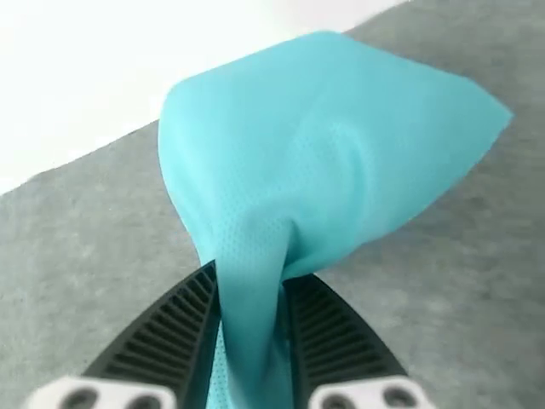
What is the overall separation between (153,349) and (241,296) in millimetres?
32

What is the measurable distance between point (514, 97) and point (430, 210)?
107 millimetres

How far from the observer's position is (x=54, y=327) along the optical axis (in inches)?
15.51

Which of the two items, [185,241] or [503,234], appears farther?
[185,241]

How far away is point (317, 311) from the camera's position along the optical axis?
4.07 inches

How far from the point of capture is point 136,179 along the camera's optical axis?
1.335 ft

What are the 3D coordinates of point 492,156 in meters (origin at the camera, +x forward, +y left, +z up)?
(0.290, -0.159, 0.036)

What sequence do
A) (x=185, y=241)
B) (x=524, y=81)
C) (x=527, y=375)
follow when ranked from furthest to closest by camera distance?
(x=185, y=241) > (x=524, y=81) > (x=527, y=375)

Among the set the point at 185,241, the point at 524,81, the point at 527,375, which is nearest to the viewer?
the point at 527,375

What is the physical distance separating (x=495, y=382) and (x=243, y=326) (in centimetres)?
22.2

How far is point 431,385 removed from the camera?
26.7 cm

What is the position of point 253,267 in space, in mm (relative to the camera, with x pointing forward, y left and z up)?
(114, 8, -19)

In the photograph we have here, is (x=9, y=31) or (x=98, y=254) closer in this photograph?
(x=9, y=31)

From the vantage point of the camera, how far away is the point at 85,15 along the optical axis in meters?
0.304

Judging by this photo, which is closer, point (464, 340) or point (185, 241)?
point (464, 340)

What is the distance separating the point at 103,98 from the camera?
1.270 ft

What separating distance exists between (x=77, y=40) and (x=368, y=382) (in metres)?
0.352

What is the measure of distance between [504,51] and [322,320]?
0.305 meters

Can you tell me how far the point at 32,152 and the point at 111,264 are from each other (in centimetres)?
16.3

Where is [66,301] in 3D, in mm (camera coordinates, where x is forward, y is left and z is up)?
(398, 221, -99)

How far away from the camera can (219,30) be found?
13.86 inches

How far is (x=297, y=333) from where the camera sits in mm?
96

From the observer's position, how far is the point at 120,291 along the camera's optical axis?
37.7 centimetres
